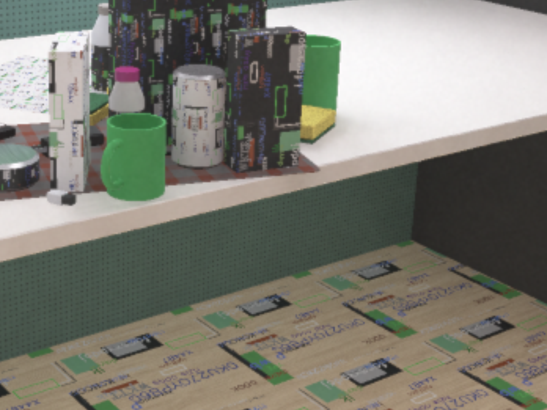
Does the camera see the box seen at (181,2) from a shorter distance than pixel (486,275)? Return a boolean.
true
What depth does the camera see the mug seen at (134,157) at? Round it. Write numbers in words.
one hundred twenty-four centimetres
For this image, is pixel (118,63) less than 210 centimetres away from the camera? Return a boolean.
true
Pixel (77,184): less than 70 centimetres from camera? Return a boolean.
false
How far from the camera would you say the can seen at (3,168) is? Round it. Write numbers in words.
one hundred twenty-five centimetres
